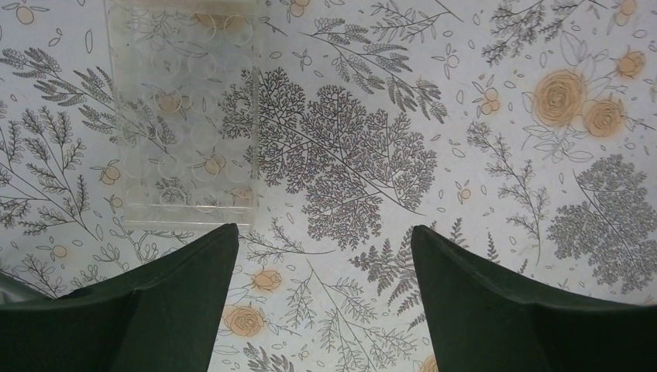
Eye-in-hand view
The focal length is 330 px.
The image puts pixel 493,229 at a depth of 26 centimeters.
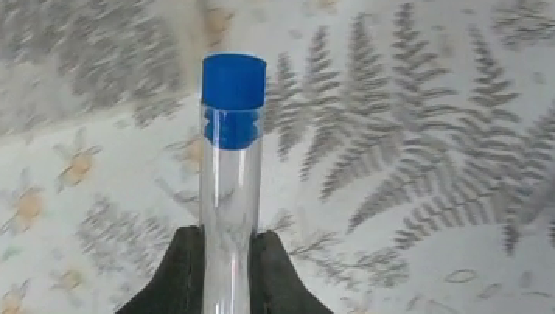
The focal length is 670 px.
The image puts pixel 151,219 at a depth of 32 centimeters.
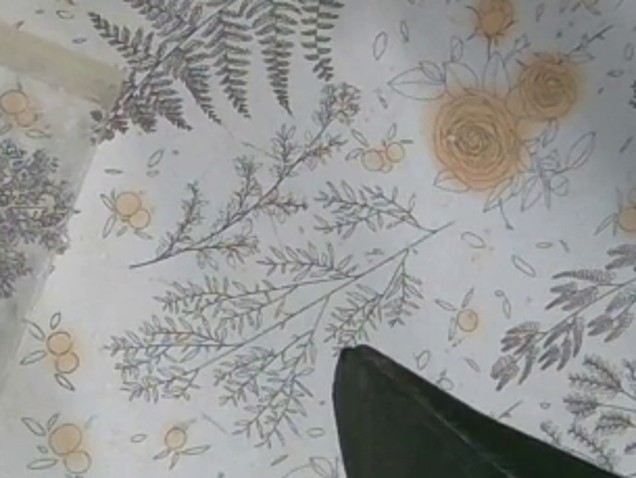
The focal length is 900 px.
The image puts pixel 532,418 at a depth of 40 centimeters.
